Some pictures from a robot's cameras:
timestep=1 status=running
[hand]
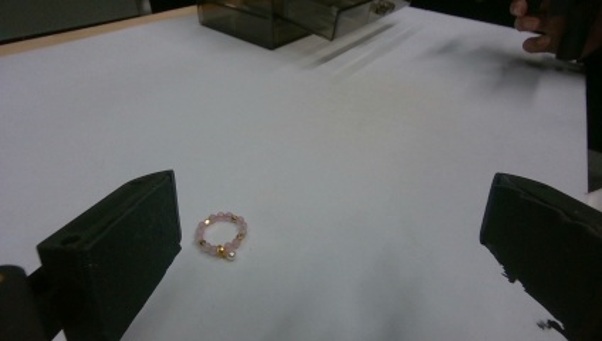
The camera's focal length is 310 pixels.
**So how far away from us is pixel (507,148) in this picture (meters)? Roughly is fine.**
Roughly 0.25 m

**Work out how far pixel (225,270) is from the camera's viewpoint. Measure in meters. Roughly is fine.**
Roughly 0.15 m

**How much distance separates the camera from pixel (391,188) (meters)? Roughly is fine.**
Roughly 0.20 m

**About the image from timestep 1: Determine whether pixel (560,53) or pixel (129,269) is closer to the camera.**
Pixel (129,269)

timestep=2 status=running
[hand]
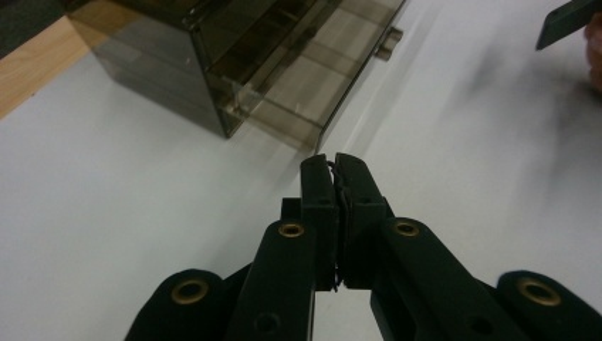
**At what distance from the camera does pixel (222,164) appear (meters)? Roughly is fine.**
Roughly 0.24 m

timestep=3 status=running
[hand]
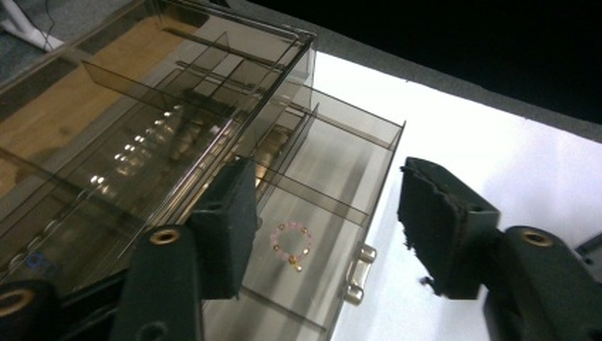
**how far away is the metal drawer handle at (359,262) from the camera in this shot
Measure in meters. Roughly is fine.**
Roughly 0.18 m

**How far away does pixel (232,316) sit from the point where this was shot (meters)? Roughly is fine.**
Roughly 0.20 m

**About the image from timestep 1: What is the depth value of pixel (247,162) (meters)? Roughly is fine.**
Roughly 0.21 m

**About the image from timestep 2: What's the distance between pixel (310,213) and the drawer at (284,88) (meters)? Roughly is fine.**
Roughly 0.22 m

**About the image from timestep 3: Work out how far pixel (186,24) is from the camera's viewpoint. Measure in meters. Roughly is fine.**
Roughly 0.23 m

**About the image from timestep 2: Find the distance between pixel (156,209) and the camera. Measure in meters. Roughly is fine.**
Roughly 0.22 m

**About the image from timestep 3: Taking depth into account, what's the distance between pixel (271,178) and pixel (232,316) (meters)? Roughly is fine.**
Roughly 0.09 m

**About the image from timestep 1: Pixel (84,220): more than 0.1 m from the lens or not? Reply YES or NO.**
NO

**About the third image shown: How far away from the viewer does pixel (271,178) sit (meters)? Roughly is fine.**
Roughly 0.21 m

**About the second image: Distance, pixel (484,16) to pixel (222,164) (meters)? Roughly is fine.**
Roughly 0.32 m

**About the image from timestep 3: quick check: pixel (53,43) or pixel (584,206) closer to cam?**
Pixel (584,206)

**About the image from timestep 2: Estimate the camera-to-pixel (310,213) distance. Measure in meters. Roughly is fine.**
Roughly 0.08 m

